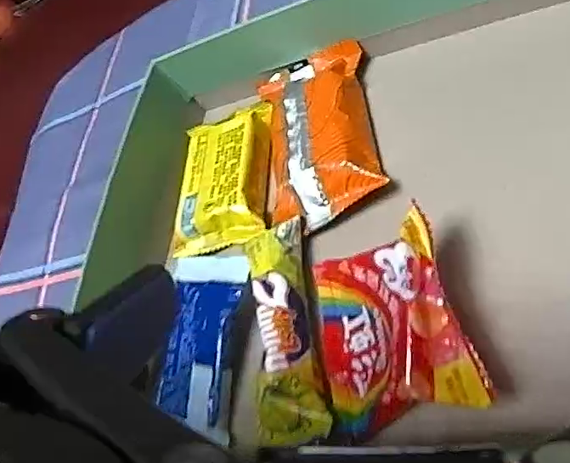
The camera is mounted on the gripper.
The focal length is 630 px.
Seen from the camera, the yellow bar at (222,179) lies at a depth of 349 millimetres.
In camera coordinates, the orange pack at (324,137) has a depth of 315 millimetres.
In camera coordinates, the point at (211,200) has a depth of 346 millimetres.
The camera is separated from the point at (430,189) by 292 millimetres.
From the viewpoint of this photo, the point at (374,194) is 309 millimetres away.
